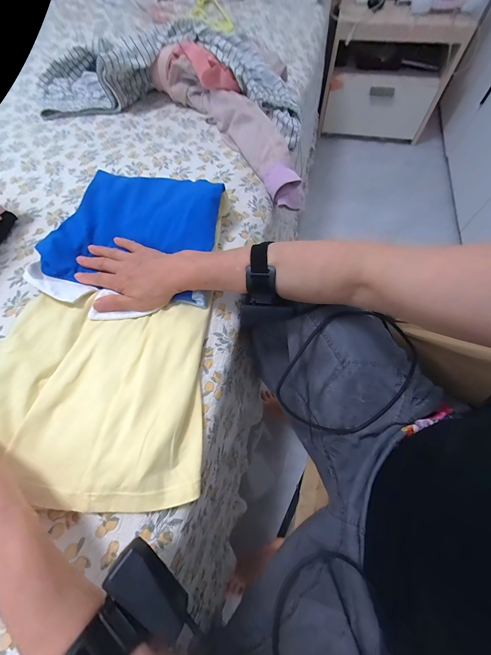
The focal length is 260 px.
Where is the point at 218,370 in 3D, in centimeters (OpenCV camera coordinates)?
(-3.6, 5.6, 34.0)

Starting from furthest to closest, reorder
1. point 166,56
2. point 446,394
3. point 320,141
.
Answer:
point 320,141 > point 166,56 > point 446,394

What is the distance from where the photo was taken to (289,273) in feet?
0.994

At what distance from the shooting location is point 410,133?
118.4 centimetres

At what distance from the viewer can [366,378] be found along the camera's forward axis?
0.361m

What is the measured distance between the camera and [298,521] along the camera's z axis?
0.419 meters

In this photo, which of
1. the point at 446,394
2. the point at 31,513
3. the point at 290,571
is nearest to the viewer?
the point at 31,513

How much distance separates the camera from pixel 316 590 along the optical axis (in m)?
0.326

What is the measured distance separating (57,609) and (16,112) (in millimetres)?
898

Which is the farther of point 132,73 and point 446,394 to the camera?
point 132,73

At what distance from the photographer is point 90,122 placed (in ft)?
1.851

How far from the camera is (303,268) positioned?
0.303 m

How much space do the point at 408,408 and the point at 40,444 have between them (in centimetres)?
45.1

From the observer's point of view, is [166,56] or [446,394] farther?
[166,56]

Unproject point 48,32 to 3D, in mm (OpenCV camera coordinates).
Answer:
(-556, -834, 729)

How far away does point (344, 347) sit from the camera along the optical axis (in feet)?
1.199

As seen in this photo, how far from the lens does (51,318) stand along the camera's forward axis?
336 mm

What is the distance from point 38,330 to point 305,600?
0.473 metres

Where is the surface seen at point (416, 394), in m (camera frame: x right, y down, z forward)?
(0.245, 0.097, 0.370)

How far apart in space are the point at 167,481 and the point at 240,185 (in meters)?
0.466

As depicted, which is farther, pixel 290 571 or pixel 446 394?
pixel 446 394

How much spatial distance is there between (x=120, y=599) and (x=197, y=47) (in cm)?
80.8

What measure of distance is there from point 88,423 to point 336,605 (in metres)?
0.361
